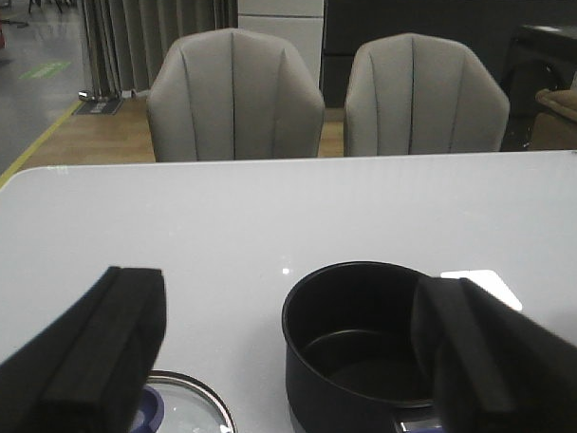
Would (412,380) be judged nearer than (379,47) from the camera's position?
Yes

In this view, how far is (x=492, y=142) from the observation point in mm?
1309

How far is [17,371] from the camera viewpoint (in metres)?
0.07

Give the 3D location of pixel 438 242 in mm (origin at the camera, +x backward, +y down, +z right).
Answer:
(-676, 37, 217)

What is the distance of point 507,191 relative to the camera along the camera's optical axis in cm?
82.4

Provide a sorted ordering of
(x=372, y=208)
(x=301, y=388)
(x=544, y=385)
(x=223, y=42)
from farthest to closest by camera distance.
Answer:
(x=223, y=42), (x=372, y=208), (x=301, y=388), (x=544, y=385)

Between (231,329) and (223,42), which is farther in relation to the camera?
(223,42)

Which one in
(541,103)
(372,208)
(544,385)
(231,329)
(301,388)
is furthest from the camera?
(541,103)

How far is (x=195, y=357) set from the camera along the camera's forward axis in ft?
1.57

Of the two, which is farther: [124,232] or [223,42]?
[223,42]

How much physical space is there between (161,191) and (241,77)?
631 millimetres

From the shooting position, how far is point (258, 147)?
135.5 cm

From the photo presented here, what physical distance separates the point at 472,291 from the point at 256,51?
1289 millimetres

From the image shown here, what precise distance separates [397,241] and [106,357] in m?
0.63

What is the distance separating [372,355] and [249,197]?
0.38 m

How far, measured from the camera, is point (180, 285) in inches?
22.70

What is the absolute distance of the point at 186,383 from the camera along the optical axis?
17.36 inches

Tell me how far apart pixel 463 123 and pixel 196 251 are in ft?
3.27

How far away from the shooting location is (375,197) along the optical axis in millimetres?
793

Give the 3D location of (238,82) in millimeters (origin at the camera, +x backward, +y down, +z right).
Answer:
(-1309, -382, -142)

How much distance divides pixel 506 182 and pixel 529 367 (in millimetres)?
861

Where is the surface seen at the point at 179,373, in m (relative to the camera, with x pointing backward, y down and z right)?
(-0.445, 0.146, -0.101)

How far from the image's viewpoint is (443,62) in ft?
4.37
